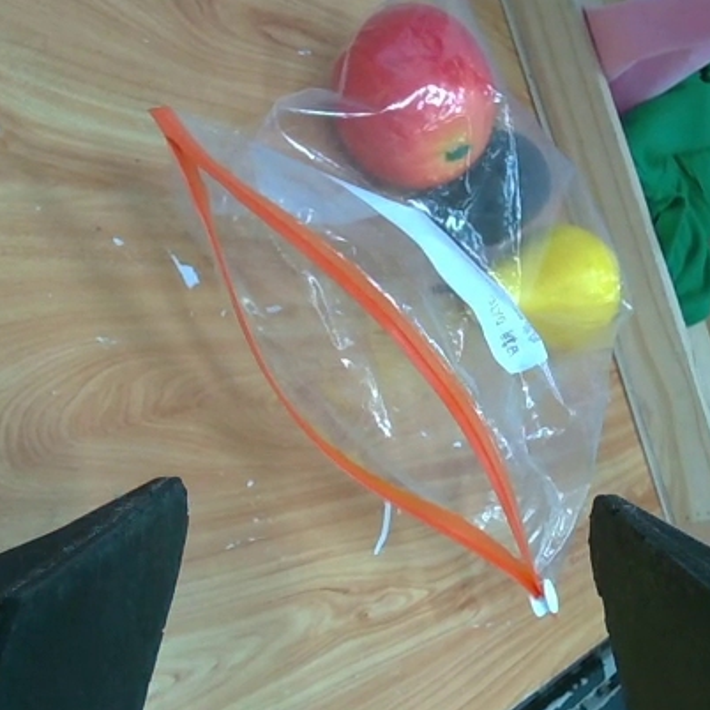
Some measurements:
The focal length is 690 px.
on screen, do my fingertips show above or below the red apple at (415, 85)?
below

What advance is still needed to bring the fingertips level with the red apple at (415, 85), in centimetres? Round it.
23

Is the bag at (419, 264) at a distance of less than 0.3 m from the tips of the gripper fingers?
yes

